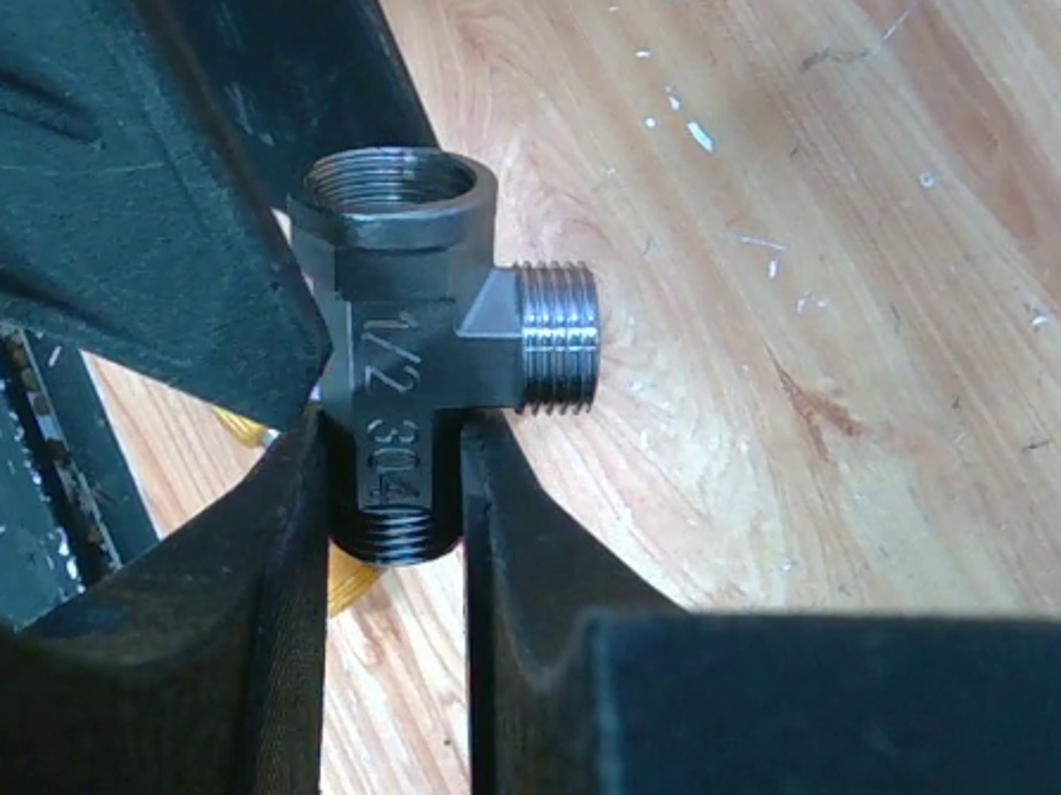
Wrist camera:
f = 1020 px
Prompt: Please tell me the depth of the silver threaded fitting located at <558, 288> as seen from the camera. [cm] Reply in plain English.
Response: The camera is separated from the silver threaded fitting located at <558, 288> by 12.8 centimeters.

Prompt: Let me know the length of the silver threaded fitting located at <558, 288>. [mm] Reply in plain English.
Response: Based on the photo, the length of the silver threaded fitting located at <558, 288> is estimated at 19 millimeters.

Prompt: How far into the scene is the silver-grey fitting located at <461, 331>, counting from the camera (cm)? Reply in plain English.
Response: The silver-grey fitting located at <461, 331> sits 12.4 centimeters from the camera.

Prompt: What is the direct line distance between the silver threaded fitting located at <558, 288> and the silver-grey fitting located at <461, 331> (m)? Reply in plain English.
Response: The actual distance between the silver threaded fitting located at <558, 288> and the silver-grey fitting located at <461, 331> is close to 0.014 meters.

